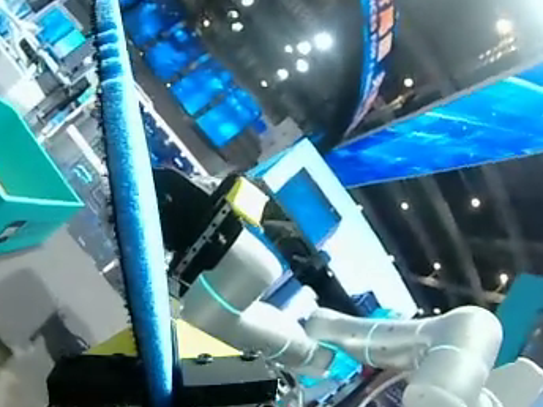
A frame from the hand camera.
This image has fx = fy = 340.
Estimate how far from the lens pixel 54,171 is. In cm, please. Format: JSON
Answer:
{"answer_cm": 60.7}
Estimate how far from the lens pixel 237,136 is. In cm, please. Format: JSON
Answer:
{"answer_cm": 658.1}
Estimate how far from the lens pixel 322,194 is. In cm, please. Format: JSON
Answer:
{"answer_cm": 274.4}
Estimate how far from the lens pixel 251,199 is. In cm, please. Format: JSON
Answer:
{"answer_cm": 23.2}
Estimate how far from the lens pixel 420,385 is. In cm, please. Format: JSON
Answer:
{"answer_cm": 40.8}
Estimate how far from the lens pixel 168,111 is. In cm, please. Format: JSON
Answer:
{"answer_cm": 626.5}
